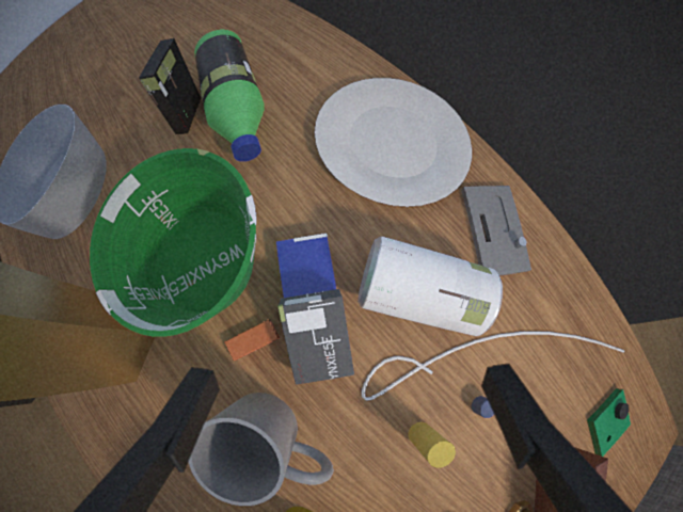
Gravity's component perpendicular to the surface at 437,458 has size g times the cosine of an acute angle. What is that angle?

about 0°

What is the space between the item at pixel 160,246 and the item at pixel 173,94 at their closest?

about 0.091 m

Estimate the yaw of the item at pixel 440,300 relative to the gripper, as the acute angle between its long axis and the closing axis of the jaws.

about 16°

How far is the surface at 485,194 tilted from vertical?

about 90°

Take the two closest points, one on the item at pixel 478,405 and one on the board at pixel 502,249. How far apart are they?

about 0.127 m

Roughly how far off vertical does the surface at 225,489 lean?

about 0°

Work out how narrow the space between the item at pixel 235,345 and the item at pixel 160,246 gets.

about 0.027 m

